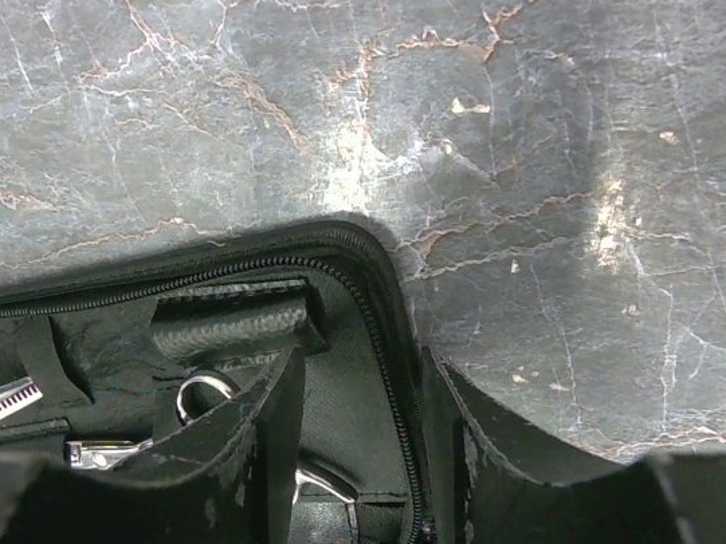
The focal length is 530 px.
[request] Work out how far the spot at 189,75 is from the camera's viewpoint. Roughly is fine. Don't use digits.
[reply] fifteen centimetres
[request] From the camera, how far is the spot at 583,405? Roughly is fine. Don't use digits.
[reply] fourteen centimetres
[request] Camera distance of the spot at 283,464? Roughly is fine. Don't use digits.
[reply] eleven centimetres
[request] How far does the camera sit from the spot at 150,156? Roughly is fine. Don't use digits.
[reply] sixteen centimetres
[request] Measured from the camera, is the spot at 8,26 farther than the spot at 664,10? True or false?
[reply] true
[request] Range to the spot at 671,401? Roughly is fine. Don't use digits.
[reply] fourteen centimetres
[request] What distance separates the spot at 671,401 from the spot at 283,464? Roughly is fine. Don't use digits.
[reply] ten centimetres
